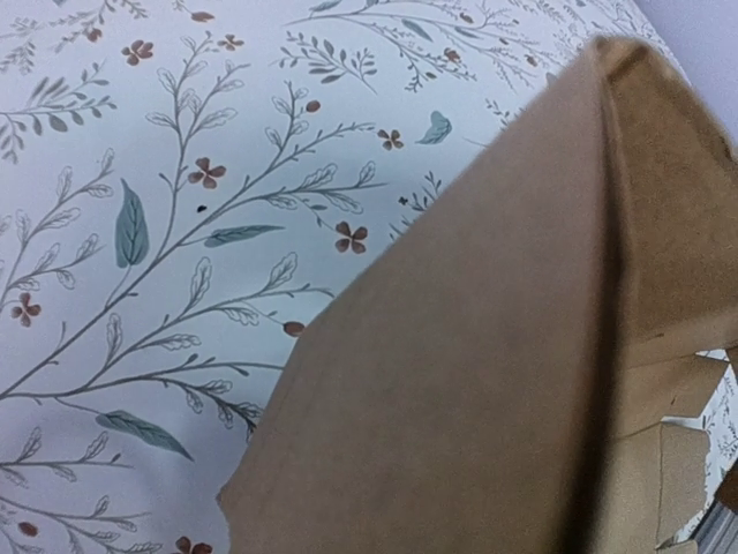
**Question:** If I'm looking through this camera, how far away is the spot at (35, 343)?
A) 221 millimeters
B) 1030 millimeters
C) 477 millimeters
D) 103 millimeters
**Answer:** D)

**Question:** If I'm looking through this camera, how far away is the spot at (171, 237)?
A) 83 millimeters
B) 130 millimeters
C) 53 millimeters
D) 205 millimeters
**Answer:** B)

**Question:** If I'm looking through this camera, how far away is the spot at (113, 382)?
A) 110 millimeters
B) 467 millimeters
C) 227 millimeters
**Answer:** A)

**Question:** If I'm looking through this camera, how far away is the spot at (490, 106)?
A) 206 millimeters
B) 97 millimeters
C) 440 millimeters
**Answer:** A)

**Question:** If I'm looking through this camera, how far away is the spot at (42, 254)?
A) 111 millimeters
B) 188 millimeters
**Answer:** A)

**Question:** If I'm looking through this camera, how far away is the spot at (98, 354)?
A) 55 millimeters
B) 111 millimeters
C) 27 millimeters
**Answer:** B)

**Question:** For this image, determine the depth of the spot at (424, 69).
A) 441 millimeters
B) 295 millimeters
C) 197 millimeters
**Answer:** C)

